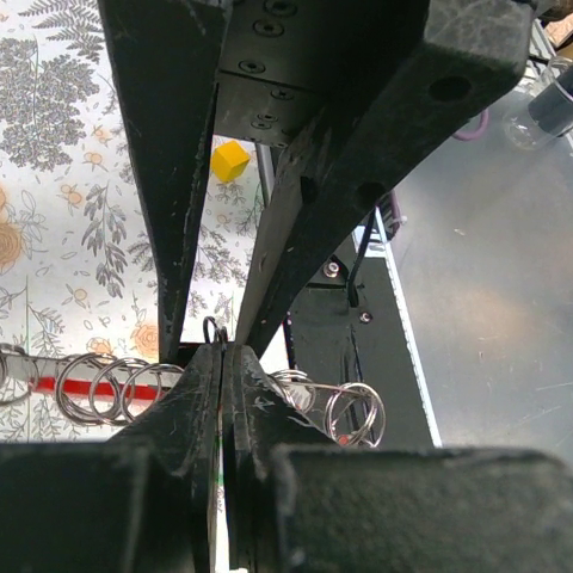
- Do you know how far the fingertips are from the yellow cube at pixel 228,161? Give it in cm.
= 35.4
